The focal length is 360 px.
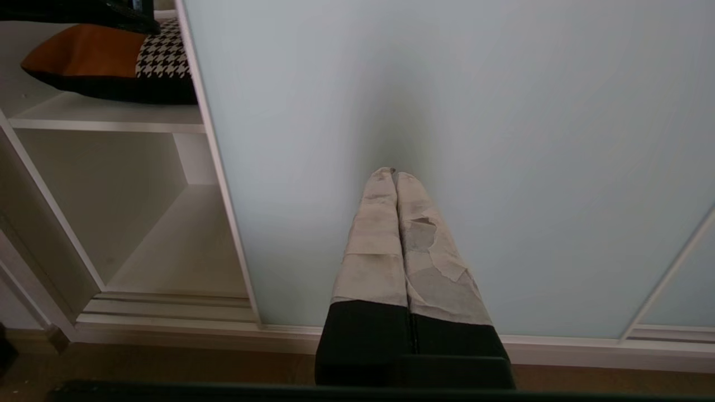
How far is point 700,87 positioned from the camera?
46.2 cm

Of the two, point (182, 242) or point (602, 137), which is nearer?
point (602, 137)

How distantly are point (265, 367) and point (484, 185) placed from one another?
626 mm

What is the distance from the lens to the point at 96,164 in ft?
2.695

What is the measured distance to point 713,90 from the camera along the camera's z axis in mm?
464

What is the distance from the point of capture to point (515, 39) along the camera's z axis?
0.441m

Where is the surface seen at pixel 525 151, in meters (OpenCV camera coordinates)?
(0.249, -0.078, 0.528)

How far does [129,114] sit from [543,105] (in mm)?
664

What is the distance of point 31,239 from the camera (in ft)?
2.298

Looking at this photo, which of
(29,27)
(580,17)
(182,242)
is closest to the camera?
(580,17)

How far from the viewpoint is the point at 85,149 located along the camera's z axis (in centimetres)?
79.0

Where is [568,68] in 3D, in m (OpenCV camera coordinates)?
(0.272, -0.174, 0.457)

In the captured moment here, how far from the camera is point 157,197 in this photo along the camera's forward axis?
102.2 centimetres

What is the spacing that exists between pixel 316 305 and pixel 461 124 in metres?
0.477

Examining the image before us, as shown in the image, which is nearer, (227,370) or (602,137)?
(602,137)

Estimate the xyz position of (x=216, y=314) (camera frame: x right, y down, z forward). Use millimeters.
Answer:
(-322, 251, 817)

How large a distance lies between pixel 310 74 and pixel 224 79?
120 millimetres

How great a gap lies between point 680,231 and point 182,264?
3.448ft

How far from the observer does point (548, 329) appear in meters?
0.765

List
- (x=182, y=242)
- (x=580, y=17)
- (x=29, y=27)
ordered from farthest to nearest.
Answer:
(x=182, y=242), (x=29, y=27), (x=580, y=17)

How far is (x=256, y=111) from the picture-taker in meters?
0.519

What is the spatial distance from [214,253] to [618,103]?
0.913 m

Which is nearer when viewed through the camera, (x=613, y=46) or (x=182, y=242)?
(x=613, y=46)
